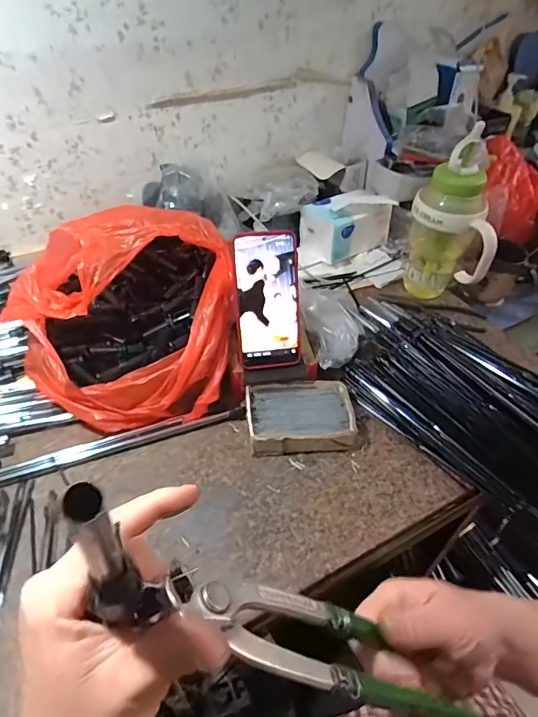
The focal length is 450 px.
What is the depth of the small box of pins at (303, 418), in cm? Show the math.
Edges: (247, 421), (355, 414)
True size across the view: about 13.6 cm
Size in the image = sqrt((355 - 247)^2 + (421 - 414)^2) = 108 px
Distance from the camera = focal length * true size / size in the image = 450 * 13.6 / 108 = 56.7 cm
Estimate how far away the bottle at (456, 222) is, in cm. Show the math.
Edges: (477, 121), (459, 283)
True size across the view: about 24.7 cm
Size in the image = sqrt((477 - 459)^2 + (283 - 121)^2) = 163 px
Distance from the camera = focal length * true size / size in the image = 450 * 24.7 / 163 = 68.2 cm
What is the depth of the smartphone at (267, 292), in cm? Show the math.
Edges: (263, 231), (273, 368)
True size across the view: about 16.6 cm
Size in the image = sqrt((273 - 263)^2 + (368 - 231)^2) = 137 px
Distance from the camera = focal length * true size / size in the image = 450 * 16.6 / 137 = 54.5 cm
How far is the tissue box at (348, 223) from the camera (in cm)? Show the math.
Edges: (299, 236), (398, 204)
True size across the view: about 18.6 cm
Size in the image = sqrt((398 - 299)^2 + (236 - 204)^2) = 104 px
Distance from the camera = focal length * true size / size in the image = 450 * 18.6 / 104 = 80.5 cm
